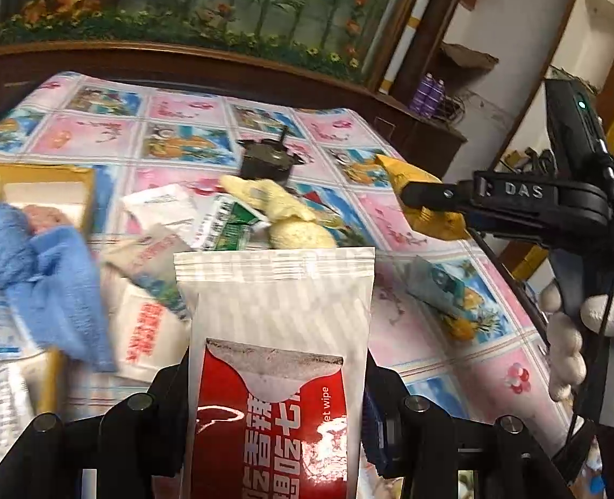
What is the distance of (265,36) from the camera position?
1190mm

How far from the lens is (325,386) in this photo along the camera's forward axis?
0.085m

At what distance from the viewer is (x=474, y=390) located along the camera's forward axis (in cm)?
27.1

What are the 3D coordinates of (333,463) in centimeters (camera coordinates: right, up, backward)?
(0.8, -5.6, -7.4)

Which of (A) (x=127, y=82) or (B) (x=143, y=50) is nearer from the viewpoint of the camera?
(A) (x=127, y=82)

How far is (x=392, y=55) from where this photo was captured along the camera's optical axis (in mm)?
1350

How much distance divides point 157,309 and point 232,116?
442 mm

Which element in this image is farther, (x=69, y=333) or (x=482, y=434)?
(x=69, y=333)

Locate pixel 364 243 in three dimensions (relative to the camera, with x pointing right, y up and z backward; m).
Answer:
(0.068, 0.007, -0.388)

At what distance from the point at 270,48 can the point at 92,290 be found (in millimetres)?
1384

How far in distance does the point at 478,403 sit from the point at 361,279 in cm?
25.8

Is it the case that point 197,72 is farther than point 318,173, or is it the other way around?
point 197,72

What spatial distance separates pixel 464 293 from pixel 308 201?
0.727ft

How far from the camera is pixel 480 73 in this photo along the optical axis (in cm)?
147.9

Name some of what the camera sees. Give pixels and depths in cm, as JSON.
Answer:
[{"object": "yellow packet", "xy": [413, 177], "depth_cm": 24.5}, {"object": "light blue tissue pack", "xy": [440, 286], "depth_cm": 34.6}, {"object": "yellow towel", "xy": [286, 216], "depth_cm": 28.7}, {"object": "dark round motor", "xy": [268, 159], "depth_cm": 33.2}, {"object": "patterned tablecloth", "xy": [485, 335], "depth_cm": 33.7}, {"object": "blue towel", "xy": [16, 275], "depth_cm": 15.1}]

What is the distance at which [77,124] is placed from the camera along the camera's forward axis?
0.369 meters

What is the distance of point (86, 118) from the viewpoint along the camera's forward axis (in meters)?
0.390

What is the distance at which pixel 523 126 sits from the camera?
1.113m
